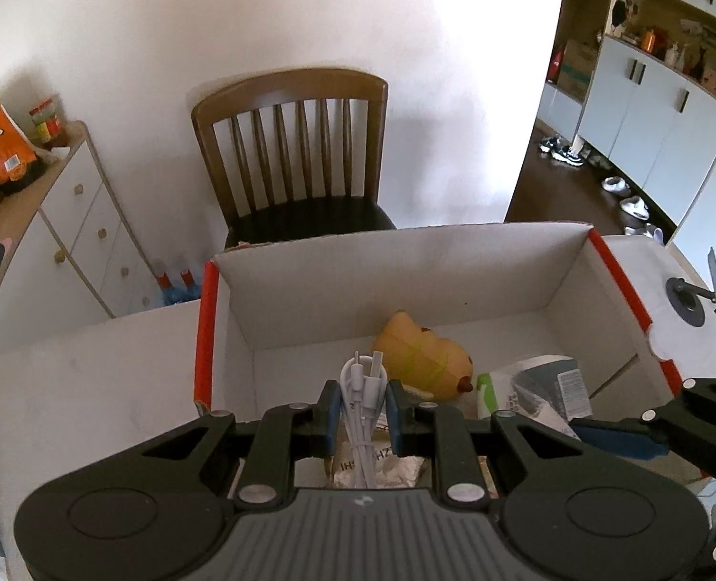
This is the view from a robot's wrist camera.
Find a grey-green packet. Give the pixel, then the depth in inches. Write unknown for anything that's not in the picture. (536,386), 7.6 inches
Quick check: how far is point (518,301) from point (297,345)? 7.2 inches
At which pixel can you see the open white cardboard box, and how far away, in inches? Write unknown for anything that's not in the picture. (389,267), 8.7 inches
Tell me how far it is between the wooden chair located at (295,150) and point (544,124). Write unknown for anything that's not in the picture. 87.6 inches
Where in the image do you see a white table, and how far from the camera (in inches)? Write unknown for anything that's not in the picture. (90,367), 9.9 inches
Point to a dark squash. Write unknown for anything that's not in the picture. unknown
